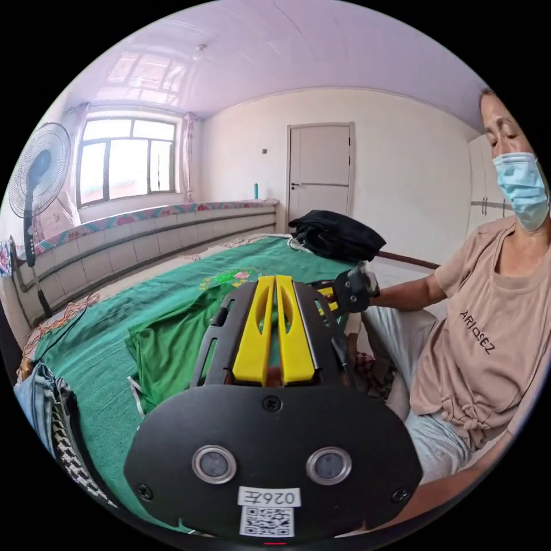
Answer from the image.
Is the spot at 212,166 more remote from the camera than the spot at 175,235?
yes

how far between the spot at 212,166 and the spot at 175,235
about 2.65m

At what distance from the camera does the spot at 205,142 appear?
about 2.65m

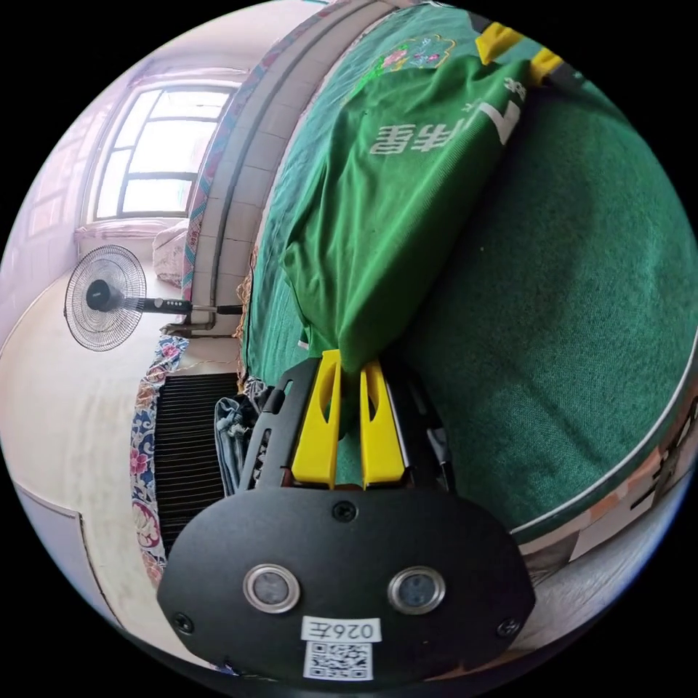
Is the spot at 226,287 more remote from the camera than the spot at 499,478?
yes

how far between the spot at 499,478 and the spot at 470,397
about 0.06m

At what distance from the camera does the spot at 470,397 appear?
about 0.11m

